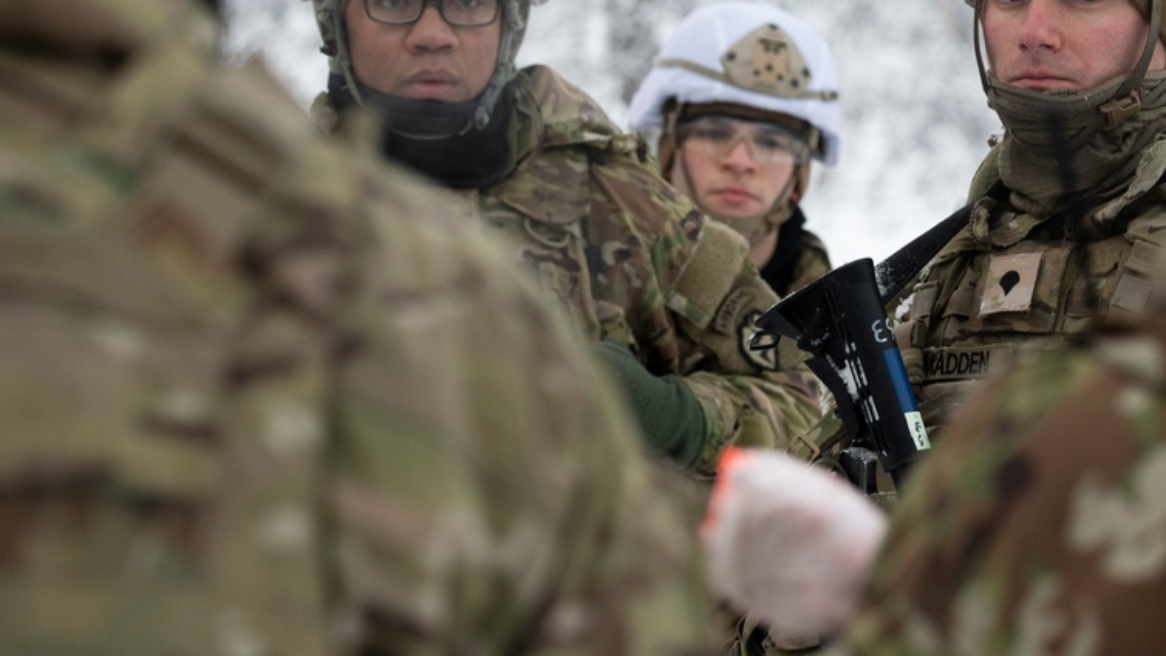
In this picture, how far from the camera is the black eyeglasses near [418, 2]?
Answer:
Approximately 2.67 meters
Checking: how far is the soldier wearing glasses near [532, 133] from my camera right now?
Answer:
Approximately 2.71 meters
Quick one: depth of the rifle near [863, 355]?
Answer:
Approximately 2.34 meters
